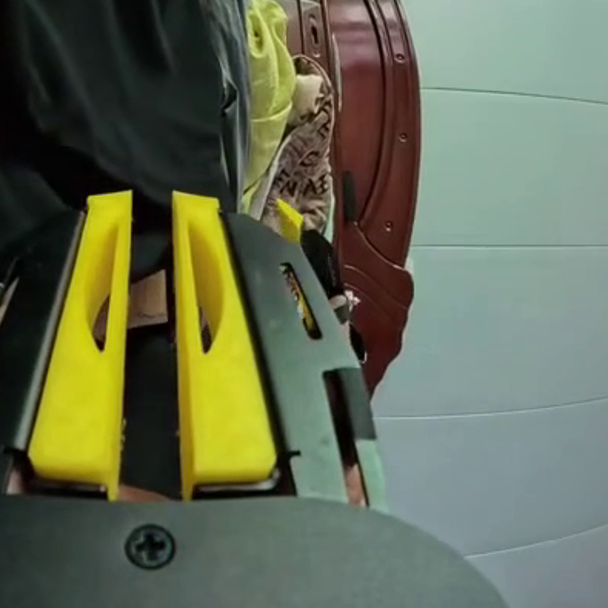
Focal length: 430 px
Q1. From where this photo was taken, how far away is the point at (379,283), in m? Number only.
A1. 1.90

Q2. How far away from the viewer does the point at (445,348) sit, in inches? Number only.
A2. 87

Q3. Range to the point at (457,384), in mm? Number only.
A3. 2234

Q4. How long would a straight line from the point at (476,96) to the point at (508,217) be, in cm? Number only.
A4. 64

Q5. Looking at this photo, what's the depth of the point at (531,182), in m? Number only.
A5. 2.19

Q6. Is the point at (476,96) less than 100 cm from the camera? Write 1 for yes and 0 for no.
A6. 0

